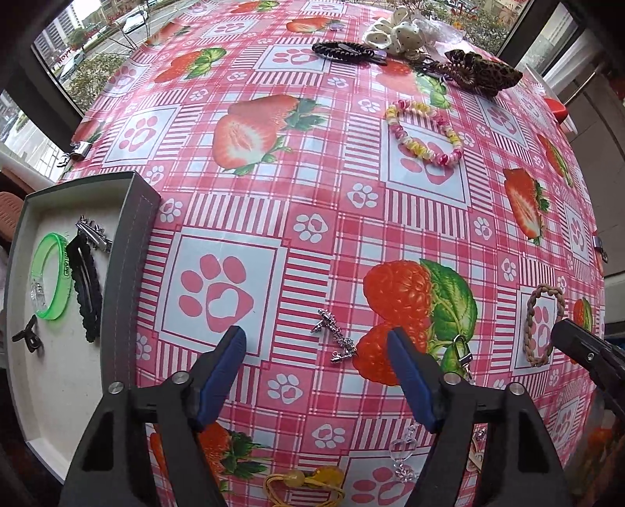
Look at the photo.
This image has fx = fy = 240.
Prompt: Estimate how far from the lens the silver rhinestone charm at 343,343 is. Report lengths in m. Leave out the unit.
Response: 0.129

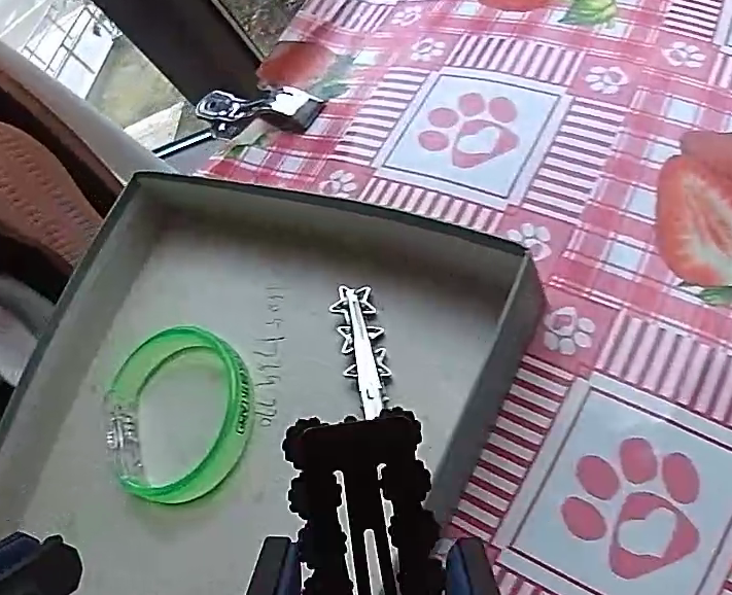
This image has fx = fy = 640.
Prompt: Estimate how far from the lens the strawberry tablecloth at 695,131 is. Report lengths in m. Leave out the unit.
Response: 0.235

